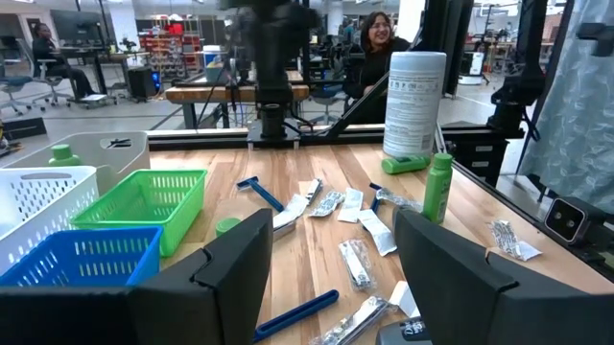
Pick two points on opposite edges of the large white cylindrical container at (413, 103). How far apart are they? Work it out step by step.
True size ≈ 10.6 cm
Opposite edges: (387, 101), (438, 107)
Size in the image = √((438 - 387)² + (107 - 101)²) = 51 px
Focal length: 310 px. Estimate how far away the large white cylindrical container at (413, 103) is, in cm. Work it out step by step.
Depth = focal length · true size / size in the image = 310 · 10.6 / 51 = 64.4 cm
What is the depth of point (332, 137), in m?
0.751
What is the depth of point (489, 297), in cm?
6.1
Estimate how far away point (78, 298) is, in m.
0.035
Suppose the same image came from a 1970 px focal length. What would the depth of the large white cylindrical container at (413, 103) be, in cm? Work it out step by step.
Depth = focal length · true size / size in the image = 1970 · 10.6 / 51 = 409.5 cm
